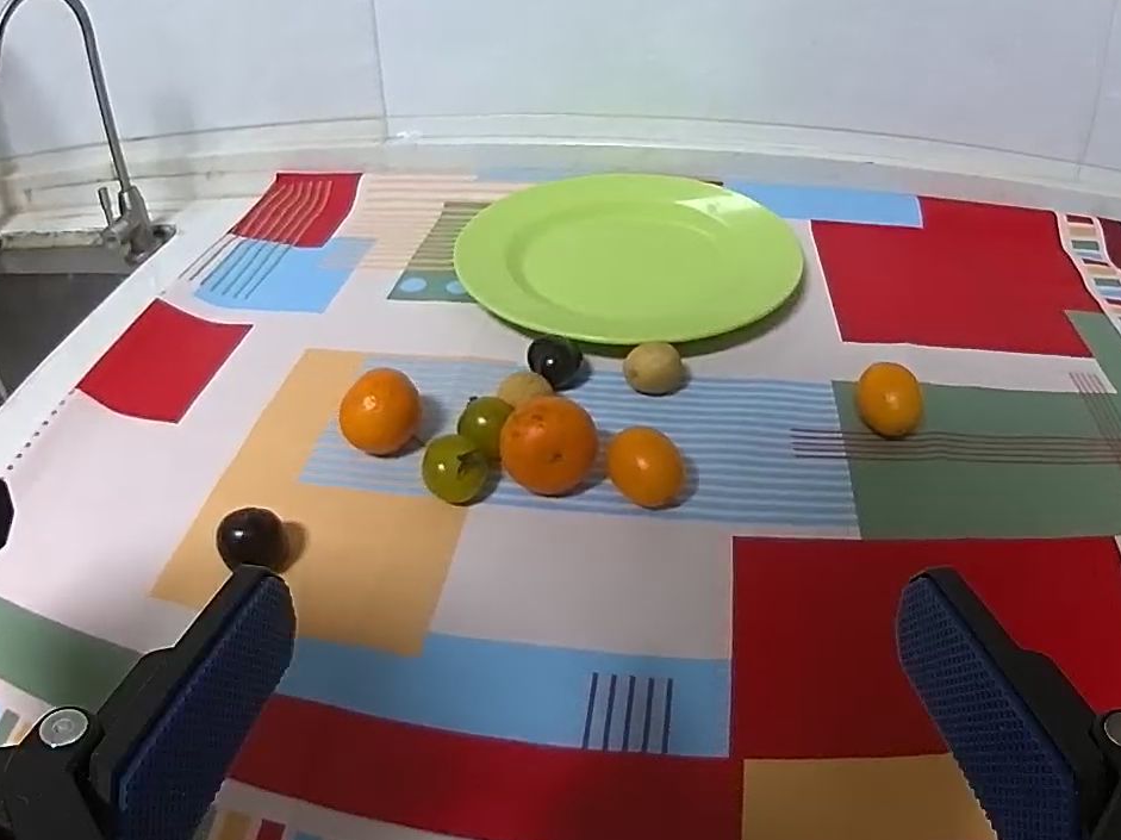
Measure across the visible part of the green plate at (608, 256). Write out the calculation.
Actual size ≈ 21.7 cm
Edges: (454, 260), (802, 260)
Size in the image = 802 − 454 = 348 px
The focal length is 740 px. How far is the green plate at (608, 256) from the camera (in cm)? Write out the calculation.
Distance = focal length × actual size ÷ size in the image = 740 × 21.7 ÷ 348 = 46.1 cm
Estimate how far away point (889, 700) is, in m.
0.227
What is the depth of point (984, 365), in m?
0.385
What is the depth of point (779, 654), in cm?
24.7
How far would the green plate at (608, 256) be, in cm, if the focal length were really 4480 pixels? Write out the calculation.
Distance = focal length × actual size ÷ size in the image = 4480 × 21.7 ÷ 348 = 279.4 cm
